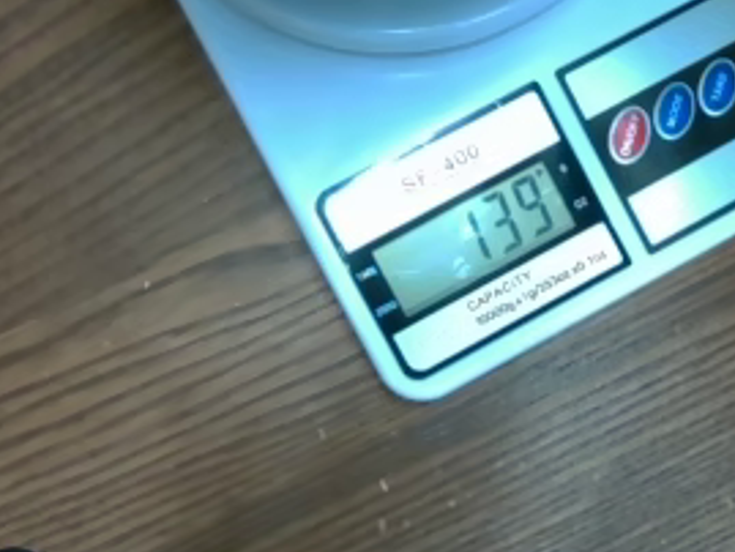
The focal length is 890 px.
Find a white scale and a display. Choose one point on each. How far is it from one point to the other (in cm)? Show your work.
White scale: at (531, 124), depth ≈ 23.7 cm
Display: at (506, 219), depth ≈ 23.7 cm
Gap across the image ≈ 2.6 cm
Depth gap = 23.7 − 23.7 = 0.0 cm
Total distance = √(gap across the image² + depth gap²) = √(2.6² + 0.0²) = 2.6 cm
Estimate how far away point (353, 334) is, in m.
0.251
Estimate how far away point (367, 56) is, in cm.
23.4
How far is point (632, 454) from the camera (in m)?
0.252
